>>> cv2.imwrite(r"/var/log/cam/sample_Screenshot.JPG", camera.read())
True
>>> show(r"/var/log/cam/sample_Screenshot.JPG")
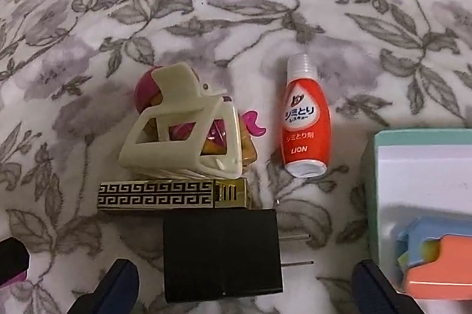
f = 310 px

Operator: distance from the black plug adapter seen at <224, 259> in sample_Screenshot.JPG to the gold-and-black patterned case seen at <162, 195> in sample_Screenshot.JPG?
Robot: around 46 mm
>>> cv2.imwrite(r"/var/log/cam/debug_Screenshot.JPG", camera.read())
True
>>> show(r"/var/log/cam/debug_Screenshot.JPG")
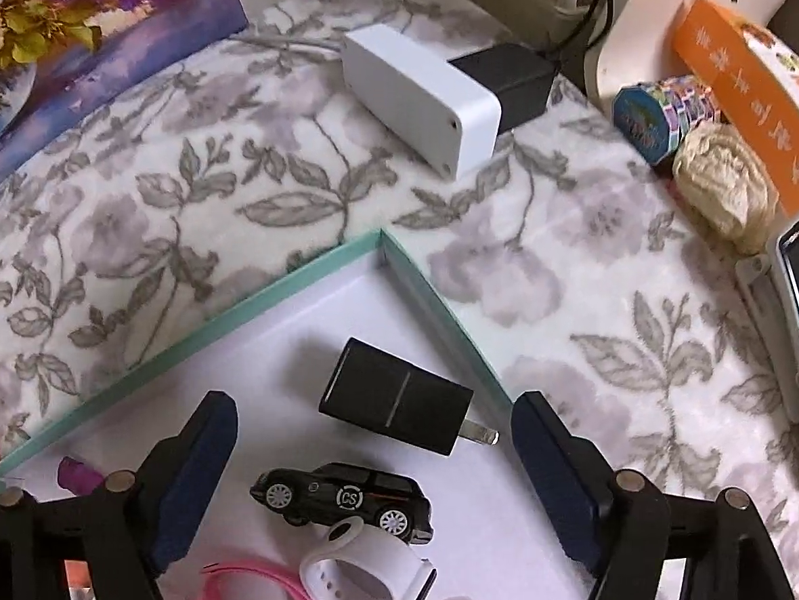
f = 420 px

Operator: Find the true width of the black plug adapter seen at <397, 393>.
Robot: around 27 mm
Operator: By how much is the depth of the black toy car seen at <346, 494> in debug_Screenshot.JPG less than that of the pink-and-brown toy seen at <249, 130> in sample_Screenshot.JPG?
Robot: 25 mm
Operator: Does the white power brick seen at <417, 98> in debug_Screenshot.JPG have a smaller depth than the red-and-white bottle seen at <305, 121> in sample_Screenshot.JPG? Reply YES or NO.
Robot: NO
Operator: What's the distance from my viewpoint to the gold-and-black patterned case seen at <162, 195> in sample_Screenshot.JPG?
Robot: around 150 mm
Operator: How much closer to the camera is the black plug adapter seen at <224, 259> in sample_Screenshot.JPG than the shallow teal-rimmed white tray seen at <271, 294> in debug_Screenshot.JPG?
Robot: 54 mm
